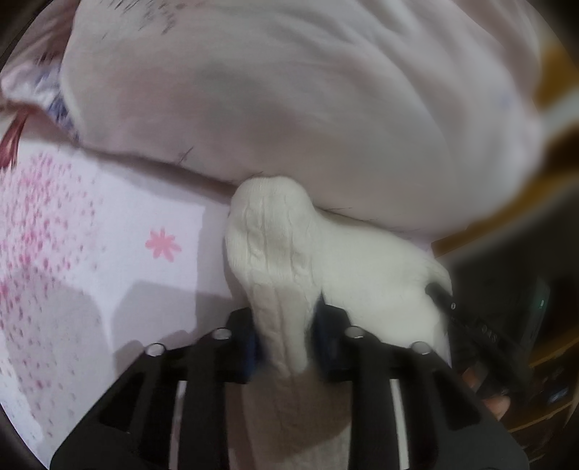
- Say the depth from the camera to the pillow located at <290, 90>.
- 7.5 cm or so.
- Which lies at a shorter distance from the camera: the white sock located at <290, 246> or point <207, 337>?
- Point <207, 337> is closer.
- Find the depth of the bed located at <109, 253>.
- 8.3 cm from the camera.
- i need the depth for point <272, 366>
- The depth is 8.8 cm.
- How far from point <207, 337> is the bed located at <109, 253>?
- Approximately 6.5 cm.
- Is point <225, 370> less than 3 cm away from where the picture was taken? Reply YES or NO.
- NO
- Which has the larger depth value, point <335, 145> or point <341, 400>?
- Point <335, 145> is farther.
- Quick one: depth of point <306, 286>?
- 11.1 cm from the camera.
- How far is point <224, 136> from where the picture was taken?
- That's 9.6 cm.
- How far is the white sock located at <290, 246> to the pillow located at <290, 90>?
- It's about 7.5 cm.
